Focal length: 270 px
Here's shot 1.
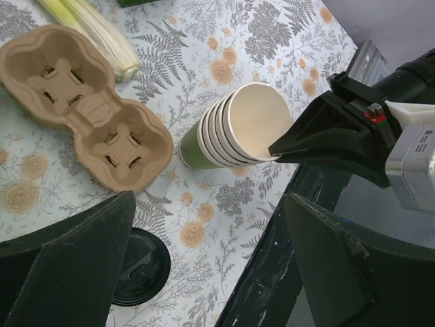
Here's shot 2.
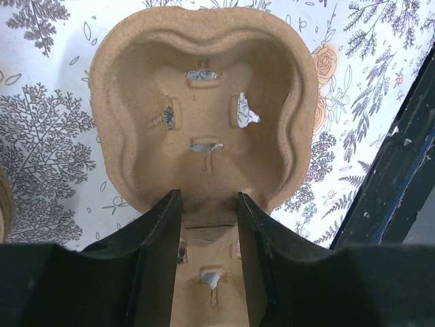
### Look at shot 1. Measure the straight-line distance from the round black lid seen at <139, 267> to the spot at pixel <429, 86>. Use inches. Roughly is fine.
14 inches

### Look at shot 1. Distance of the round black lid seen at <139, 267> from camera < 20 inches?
yep

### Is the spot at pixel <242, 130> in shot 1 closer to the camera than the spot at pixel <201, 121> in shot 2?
nope

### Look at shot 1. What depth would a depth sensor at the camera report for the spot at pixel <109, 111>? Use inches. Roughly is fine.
13 inches

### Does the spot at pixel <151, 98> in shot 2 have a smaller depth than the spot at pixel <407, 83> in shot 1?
yep

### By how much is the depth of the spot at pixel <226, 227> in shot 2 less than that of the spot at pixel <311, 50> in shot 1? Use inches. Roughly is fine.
17 inches

